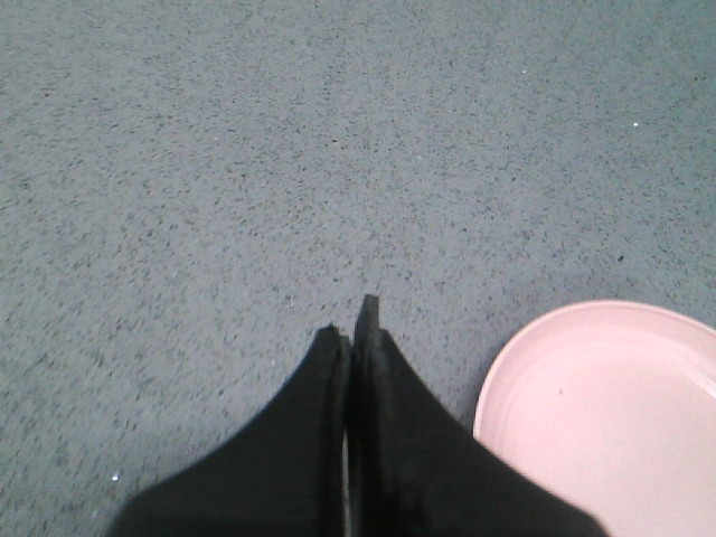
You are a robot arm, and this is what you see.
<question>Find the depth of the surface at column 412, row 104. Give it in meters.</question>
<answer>0.438 m.</answer>
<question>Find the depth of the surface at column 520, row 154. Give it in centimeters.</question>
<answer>42.0 cm.</answer>
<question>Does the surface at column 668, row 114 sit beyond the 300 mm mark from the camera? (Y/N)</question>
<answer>Y.</answer>
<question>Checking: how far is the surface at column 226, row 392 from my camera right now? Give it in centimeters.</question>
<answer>29.1 cm.</answer>
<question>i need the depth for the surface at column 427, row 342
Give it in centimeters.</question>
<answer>31.9 cm.</answer>
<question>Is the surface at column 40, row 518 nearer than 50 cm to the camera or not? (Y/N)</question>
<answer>Y.</answer>
